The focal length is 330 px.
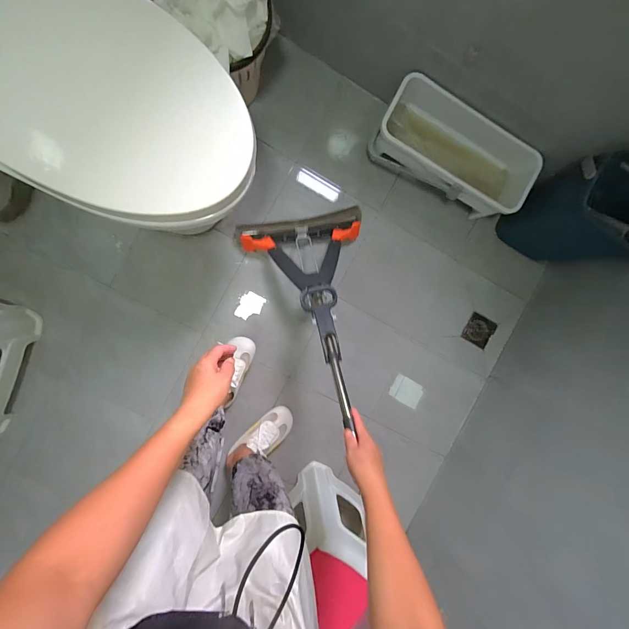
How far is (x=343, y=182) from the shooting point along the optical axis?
42.03 inches

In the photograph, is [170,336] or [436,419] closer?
[170,336]

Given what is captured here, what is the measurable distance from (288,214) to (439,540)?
106.3 centimetres

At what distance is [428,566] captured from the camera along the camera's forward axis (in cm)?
93.9

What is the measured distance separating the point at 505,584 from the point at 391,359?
2.070ft

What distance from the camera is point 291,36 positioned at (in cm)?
94.0

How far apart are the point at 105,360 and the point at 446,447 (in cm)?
111.8

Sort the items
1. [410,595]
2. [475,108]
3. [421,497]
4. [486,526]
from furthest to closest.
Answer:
1. [421,497]
2. [475,108]
3. [486,526]
4. [410,595]

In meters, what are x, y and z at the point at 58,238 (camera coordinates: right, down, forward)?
(-0.739, -0.220, 0.965)

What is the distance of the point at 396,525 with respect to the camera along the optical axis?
1.492 feet

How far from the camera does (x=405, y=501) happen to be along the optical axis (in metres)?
1.07

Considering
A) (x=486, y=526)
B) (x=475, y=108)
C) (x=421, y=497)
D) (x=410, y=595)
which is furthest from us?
(x=421, y=497)

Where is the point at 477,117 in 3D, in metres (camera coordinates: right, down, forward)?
(0.466, -0.562, 0.956)

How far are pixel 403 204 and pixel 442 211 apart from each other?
12.5cm

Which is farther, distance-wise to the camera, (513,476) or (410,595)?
(513,476)

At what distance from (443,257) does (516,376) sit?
1.545ft

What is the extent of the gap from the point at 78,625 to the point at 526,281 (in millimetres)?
1288

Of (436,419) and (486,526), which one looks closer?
(486,526)

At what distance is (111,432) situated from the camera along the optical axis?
3.250 ft

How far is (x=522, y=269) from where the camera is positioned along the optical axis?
112.2 cm

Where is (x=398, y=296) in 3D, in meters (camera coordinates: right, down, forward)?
(0.286, -0.061, 1.142)

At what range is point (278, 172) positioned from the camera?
1017 millimetres

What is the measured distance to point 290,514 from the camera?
2.056 feet
